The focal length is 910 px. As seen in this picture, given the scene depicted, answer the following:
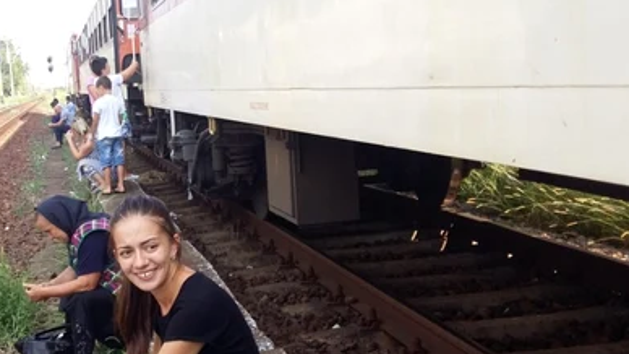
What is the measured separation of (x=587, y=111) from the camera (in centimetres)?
212

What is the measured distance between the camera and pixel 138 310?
9.69ft

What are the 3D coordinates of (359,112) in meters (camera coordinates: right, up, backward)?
(0.16, 0.24, -3.41)

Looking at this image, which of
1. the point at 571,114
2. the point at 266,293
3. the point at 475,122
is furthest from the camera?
the point at 266,293

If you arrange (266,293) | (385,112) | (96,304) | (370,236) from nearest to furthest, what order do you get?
(385,112), (96,304), (266,293), (370,236)

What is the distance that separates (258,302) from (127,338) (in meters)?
2.36

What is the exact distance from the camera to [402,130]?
9.95 ft

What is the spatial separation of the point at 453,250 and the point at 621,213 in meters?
1.41

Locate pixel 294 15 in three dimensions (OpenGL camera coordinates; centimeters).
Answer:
(-10, 74, -422)

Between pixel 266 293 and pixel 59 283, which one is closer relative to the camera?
pixel 59 283

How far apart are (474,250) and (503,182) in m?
2.46

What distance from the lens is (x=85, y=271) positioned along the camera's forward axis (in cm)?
412

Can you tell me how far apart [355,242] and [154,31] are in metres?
3.54

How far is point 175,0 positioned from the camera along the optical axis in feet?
24.4

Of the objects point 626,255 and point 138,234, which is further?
point 626,255

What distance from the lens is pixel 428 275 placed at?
5609mm

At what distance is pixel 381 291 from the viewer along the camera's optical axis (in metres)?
4.79

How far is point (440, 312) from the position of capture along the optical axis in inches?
192

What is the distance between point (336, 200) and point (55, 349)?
6.83ft

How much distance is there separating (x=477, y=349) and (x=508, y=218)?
4048 mm

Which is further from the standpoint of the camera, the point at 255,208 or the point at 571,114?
the point at 255,208

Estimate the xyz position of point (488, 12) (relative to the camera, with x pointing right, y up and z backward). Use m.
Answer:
(0.47, 0.45, -2.54)

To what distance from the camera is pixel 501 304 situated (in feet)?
15.9
